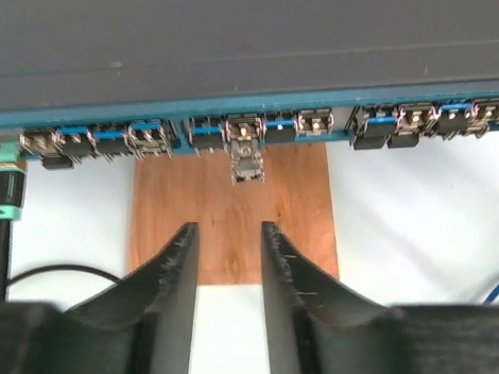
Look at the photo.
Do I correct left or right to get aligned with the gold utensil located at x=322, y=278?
no gold utensil in view
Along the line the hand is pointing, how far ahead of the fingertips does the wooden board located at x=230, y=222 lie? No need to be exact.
168 millimeters
